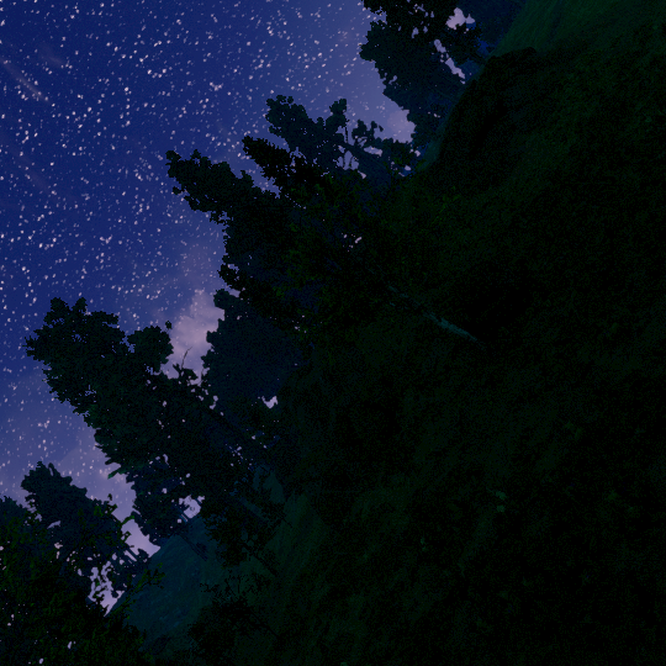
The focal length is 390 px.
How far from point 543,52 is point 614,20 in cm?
411

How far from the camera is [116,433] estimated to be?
71.1 meters

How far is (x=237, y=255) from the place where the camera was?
236 ft

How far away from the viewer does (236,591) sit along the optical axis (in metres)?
68.8

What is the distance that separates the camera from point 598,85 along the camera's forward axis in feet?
73.7

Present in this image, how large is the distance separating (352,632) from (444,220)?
25.5 m

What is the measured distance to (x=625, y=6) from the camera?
86.2 ft

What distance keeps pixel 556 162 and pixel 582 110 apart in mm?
3729

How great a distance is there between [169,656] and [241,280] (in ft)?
256

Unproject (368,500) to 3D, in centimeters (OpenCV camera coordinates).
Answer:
(219, 1093, 2639)

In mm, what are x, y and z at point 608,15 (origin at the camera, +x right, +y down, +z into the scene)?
(18423, -21445, 26968)

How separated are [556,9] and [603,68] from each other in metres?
38.3

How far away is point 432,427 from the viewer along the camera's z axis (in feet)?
65.7

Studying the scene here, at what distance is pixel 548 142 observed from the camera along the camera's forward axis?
2347 centimetres

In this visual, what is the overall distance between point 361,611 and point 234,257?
2531 inches

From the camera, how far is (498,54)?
66032 mm

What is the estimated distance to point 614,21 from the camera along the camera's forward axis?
26.1m

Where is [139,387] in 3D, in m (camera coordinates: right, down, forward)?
(-38.03, 10.55, 75.66)
